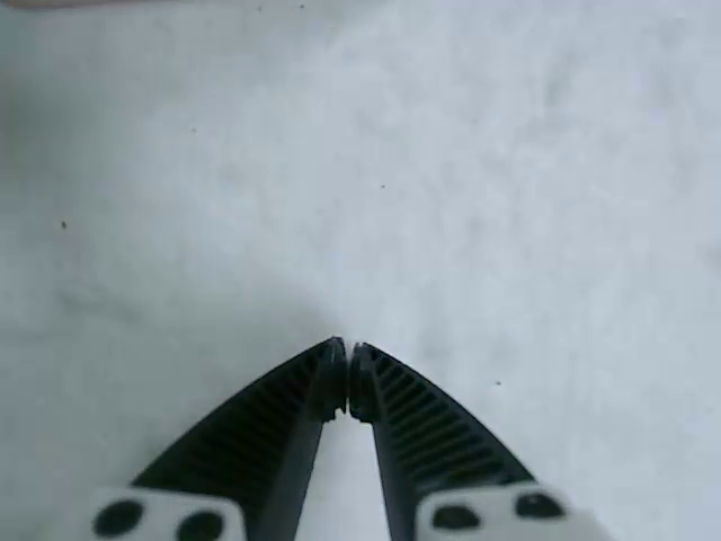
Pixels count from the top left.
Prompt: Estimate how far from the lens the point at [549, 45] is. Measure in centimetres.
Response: 15.2 centimetres

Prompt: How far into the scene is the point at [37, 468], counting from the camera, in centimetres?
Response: 12.6 centimetres

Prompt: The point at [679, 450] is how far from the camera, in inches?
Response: 5.7 inches

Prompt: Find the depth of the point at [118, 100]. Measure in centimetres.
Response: 13.6 centimetres

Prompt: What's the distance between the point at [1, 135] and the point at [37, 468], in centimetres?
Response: 8.5 centimetres

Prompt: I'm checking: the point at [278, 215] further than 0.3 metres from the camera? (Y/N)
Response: N

